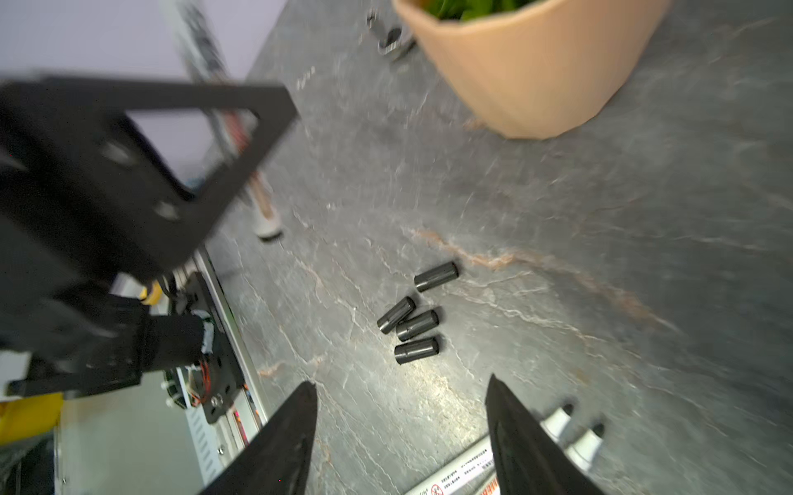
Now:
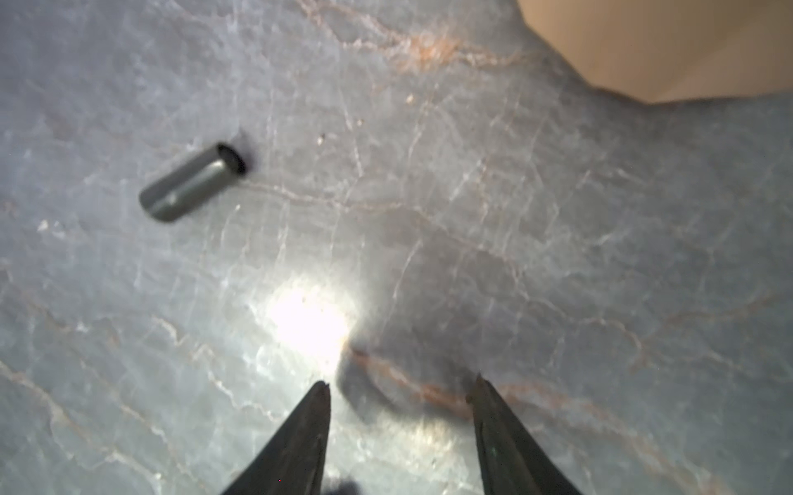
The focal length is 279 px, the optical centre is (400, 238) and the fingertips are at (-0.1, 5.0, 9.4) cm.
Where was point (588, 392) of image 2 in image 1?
[553, 252]
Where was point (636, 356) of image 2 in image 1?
[575, 232]
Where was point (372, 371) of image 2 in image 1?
[450, 250]
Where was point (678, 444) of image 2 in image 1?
[603, 276]
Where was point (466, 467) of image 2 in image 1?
[494, 295]
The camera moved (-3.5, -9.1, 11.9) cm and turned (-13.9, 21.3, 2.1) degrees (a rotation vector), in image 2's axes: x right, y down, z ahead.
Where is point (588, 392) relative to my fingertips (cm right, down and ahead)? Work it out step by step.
Match in image 1: (553, 252)
Lens distortion: small
With the camera's turn undone = (553, 252) rotated by (13.9, -21.3, -2.1) degrees = (437, 182)
Shift in y = 182 − 392 = -210 px
Pixels from centre = 182 − 238 = -56 px
Depth = (focal length × move down − pixels from centre × move ahead) ÷ shift = (279 × (-9.1) − (-56) × 11.9) ÷ (-210) = (-2538.9 − (-666.4)) ÷ (-210) = -1872.5 ÷ (-210) = 8.9 cm
Right of the camera ≈ 6.0 cm
Down from the camera ≈ 4.6 cm
From the fingertips = (right, down, depth) − fingertips = (6.0, 4.6, 8.9) − (-0.1, 5.0, 9.4) = (6.1, -0.4, -0.5) cm
Between the fingers? no
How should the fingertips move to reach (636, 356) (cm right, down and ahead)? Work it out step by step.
Match in image 1: (575, 232)
Lens distortion: small
With the camera's turn undone = (575, 232) rotated by (13.9, -21.3, -2.1) degrees = (455, 164)
Shift in y = 164 − 356 = -192 px
Pixels from centre = 164 − 238 = -74 px
Depth = (focal length × move down − pixels from centre × move ahead) ÷ shift = (279 × (-9.1) − (-74) × 11.9) ÷ (-192) = (-2538.9 − (-880.6)) ÷ (-192) = -1658.3 ÷ (-192) = 8.6 cm
Right of the camera ≈ 7.3 cm
Down from the camera ≈ 3.5 cm
From the fingertips = (right, down, depth) − fingertips = (7.3, 3.5, 8.6) − (-0.1, 5.0, 9.4) = (7.4, -1.5, -0.8) cm
Between the fingers? no
